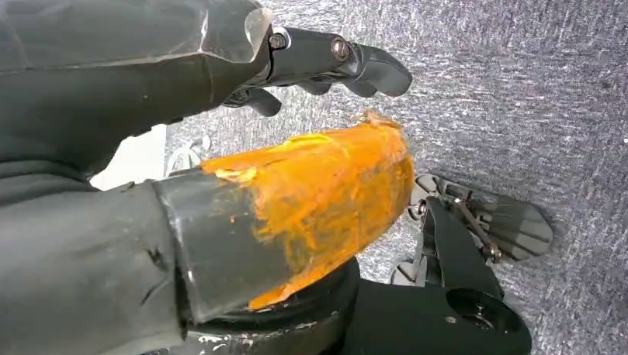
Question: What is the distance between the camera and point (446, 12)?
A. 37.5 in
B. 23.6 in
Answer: B.

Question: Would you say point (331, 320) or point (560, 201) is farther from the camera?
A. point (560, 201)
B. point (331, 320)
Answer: A.

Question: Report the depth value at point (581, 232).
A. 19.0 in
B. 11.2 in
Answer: A.

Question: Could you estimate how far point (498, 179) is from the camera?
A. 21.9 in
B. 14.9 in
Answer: A.

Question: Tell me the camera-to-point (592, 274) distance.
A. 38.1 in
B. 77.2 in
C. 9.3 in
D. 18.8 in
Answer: D.

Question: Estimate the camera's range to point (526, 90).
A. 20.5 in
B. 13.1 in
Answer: A.

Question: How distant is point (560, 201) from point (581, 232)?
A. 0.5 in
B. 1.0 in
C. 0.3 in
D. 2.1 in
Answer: D.

